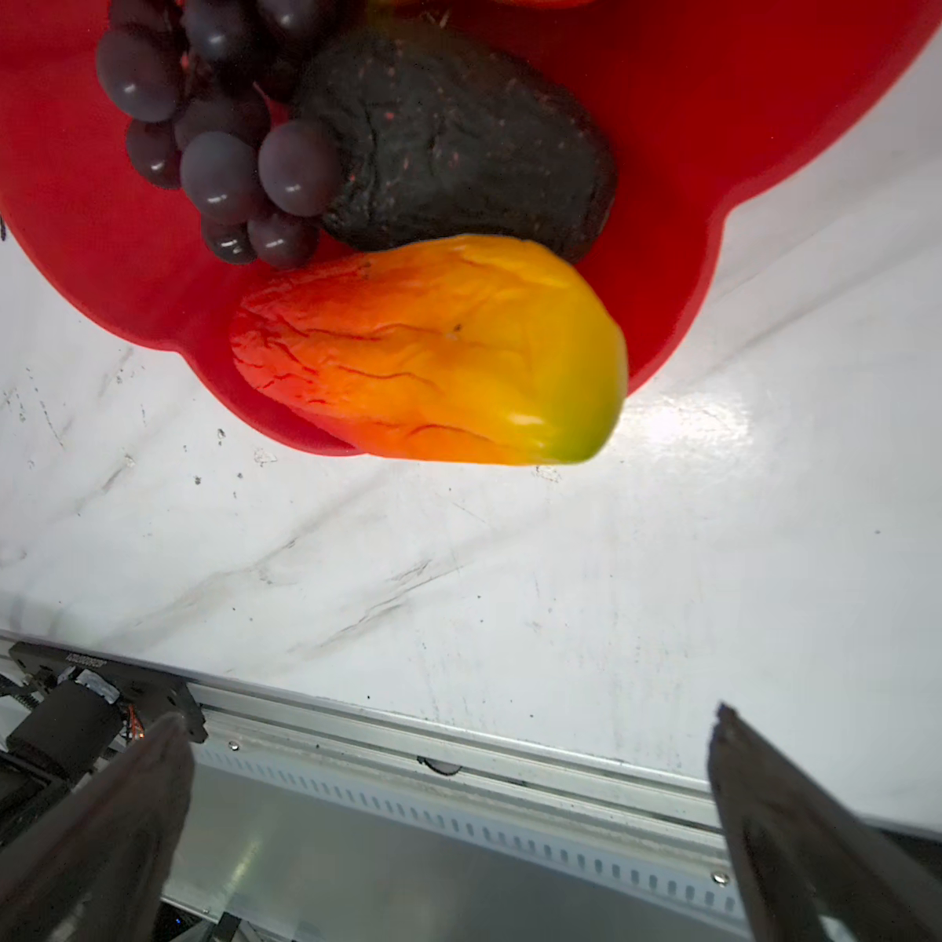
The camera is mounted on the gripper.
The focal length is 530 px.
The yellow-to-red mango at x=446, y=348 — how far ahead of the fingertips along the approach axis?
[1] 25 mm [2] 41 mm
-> [2] 41 mm
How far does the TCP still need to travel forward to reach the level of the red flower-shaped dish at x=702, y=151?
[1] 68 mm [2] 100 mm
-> [1] 68 mm
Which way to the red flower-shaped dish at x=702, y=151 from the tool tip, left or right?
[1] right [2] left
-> [1] right
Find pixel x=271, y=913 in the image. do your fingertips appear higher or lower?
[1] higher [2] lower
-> [1] higher
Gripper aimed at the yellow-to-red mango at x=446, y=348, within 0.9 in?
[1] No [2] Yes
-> [1] No
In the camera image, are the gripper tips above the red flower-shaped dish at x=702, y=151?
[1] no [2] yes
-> [1] no
